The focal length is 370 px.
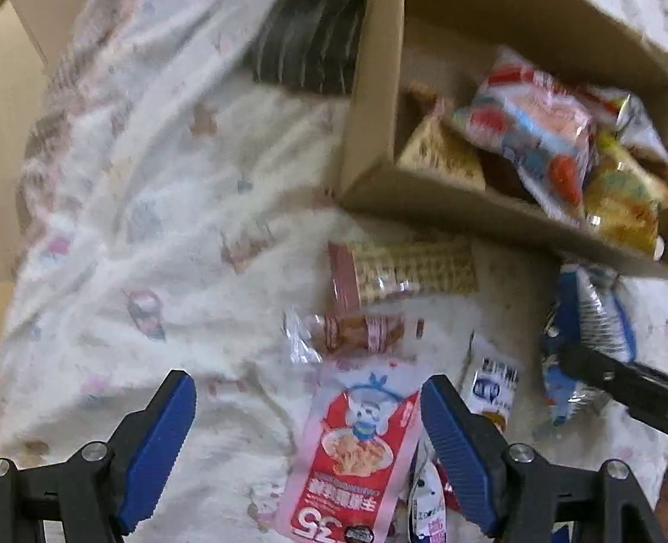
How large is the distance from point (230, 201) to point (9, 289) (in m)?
0.574

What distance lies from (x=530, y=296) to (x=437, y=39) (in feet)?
0.690

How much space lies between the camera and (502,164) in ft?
0.713

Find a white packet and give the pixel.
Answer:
(491,392)

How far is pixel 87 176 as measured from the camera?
0.674 feet

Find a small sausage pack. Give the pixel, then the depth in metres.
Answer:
(353, 332), 0.183 metres

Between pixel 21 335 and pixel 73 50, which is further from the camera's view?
pixel 73 50

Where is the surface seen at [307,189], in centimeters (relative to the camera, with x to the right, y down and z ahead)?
(-1.5, -4.9, 21.4)

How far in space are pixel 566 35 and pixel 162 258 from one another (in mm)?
340

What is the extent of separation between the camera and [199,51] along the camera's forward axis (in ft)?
0.759

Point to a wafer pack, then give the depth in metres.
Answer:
(399, 274), 0.198 metres

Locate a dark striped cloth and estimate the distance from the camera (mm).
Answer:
[312, 38], 220 mm

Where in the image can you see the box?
(423, 205)

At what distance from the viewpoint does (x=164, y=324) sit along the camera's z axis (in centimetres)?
17.9

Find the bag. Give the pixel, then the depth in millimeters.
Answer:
[588, 330], 173 millimeters

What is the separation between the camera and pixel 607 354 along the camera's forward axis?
165mm

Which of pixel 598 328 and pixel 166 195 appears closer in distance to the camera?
pixel 598 328

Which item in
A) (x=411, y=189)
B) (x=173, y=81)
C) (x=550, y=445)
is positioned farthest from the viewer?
(x=173, y=81)

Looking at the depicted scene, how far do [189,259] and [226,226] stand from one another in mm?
28

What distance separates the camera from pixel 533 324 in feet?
0.732

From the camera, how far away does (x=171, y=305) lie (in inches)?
7.15

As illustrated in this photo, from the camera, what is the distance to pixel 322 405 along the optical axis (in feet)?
0.596

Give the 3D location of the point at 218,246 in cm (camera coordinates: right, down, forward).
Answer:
(-6.2, -1.4, 19.2)
